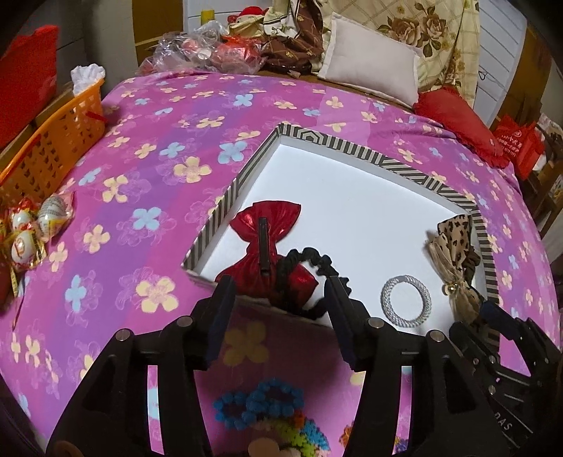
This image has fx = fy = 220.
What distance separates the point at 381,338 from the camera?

Roughly 0.066 m from the viewpoint.

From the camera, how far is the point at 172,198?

0.226 m or so.

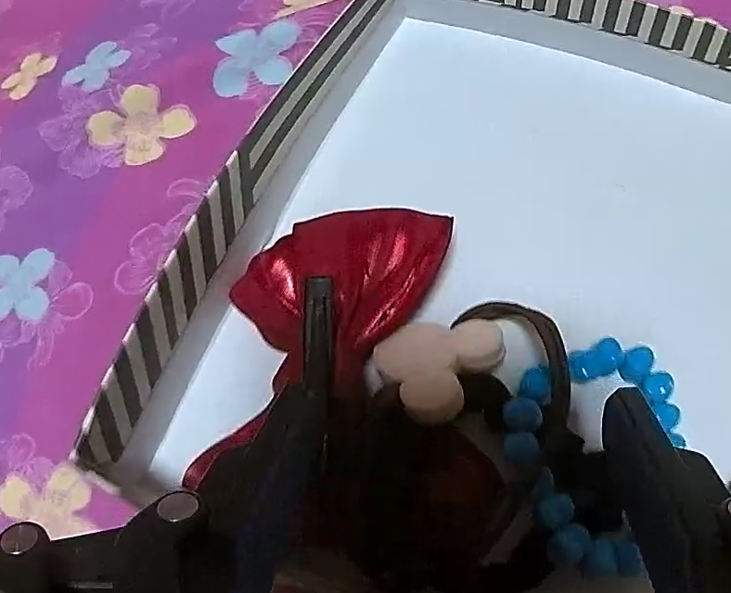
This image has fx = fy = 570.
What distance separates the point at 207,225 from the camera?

Roughly 0.158 m from the viewpoint.

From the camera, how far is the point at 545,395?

0.142 m or so.

